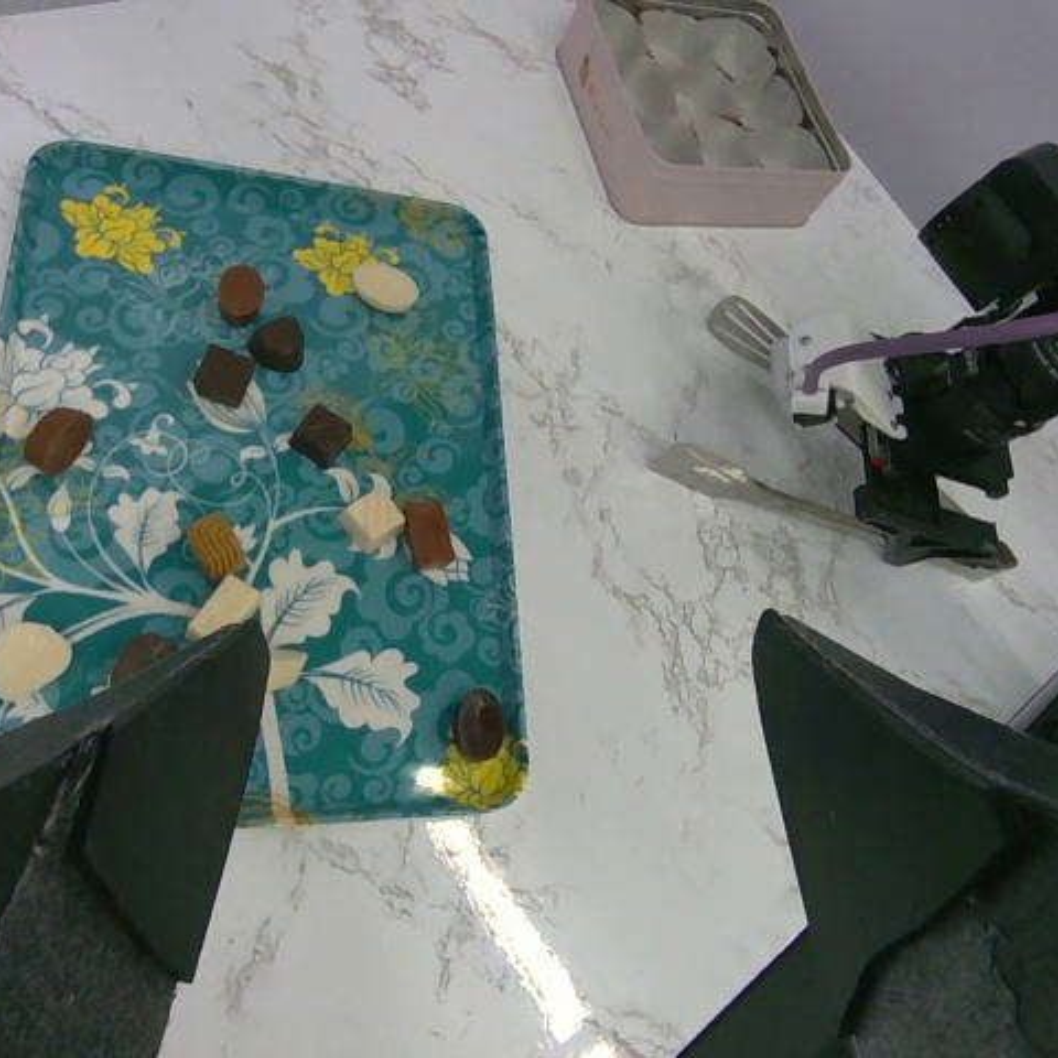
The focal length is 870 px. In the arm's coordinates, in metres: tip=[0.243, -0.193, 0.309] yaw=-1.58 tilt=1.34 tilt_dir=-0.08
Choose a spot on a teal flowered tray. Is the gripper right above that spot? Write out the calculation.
Teal flowered tray: at (128, 236)
Spot straight below the gripper: (325, 836)
Gap right in the picture ≈ -0.143 m
Gap up in the picture ≈ 0.315 m
Picture right, in the arm's axes = (cos(yaw), sin(yaw)) = (cos(-1.58), sin(-1.58)) = (-0.009, -1.000)
Picture up, in the arm's axes = (-sin(yaw), cos(yaw)) = (1.000, -0.009)
Move = gap right · picture right + gap up · picture up = -0.143 · (-0.009, -1.000) + 0.315 · (1.000, -0.009) = (0.316, 0.140) m
Target = tip + move = (0.243, -0.193) + (0.316, 0.140) = (0.559, -0.053) m
Length of the move = √(0.316² + 0.140²) = 0.346 m
Lined up (within 0.02 m)? 0.346 ≥ 0.02, so no
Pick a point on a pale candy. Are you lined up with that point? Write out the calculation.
Pale candy: at (29, 655)
Spot straight below the gripper: (325, 836)
Gap right in the picture ≈ -0.138 m
Gap up in the picture ≈ 0.067 m
Picture right, in the arm's axes = (cos(yaw), sin(yaw)) = (cos(-1.58), sin(-1.58)) = (-0.009, -1.000)
Picture up, in the arm's axes = (-sin(yaw), cos(yaw)) = (1.000, -0.009)
Move = gap right · picture right + gap up · picture up = -0.138 · (-0.009, -1.000) + 0.067 · (1.000, -0.009) = (0.068, 0.137) m
Target = tip + move = (0.243, -0.193) + (0.068, 0.137) = (0.311, -0.056) m
Length of the move = √(0.068² + 0.137²) = 0.153 m
Lined up (within 0.02 m)? 0.153 ≥ 0.02, so no
